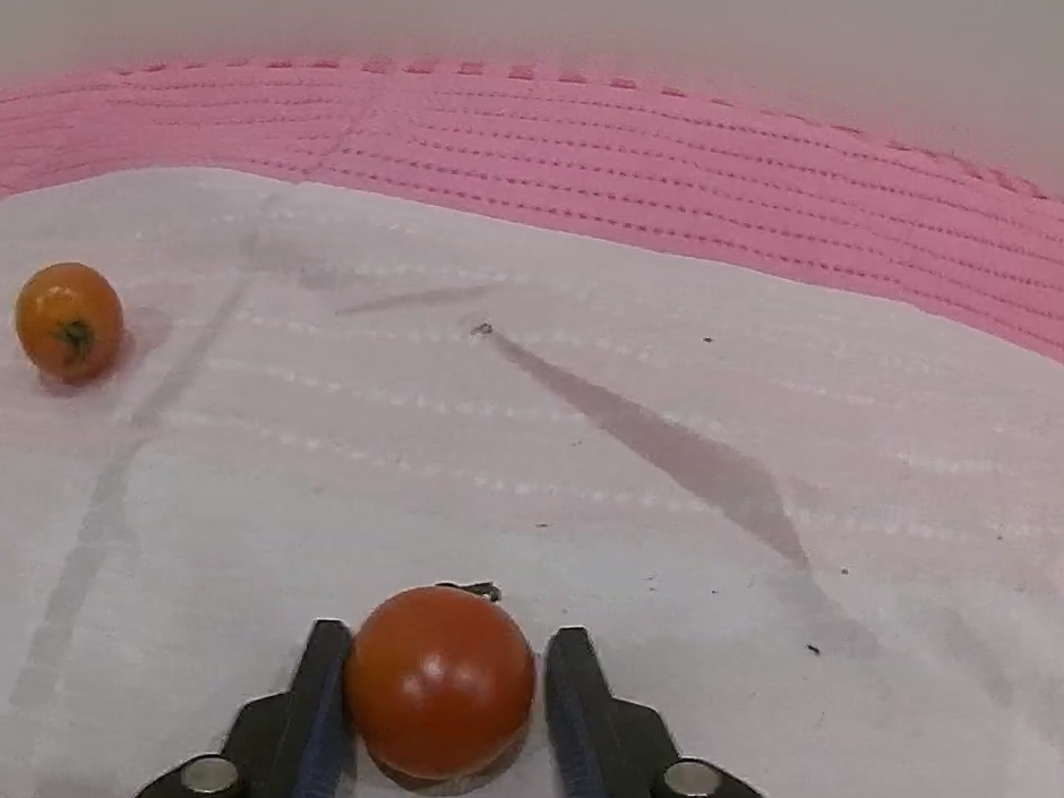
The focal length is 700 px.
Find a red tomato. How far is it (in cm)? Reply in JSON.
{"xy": [440, 680], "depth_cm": 9.8}
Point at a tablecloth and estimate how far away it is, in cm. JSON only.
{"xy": [557, 435], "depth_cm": 15.3}
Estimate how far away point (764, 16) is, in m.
0.269
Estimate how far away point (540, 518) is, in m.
0.141
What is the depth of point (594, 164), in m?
0.253
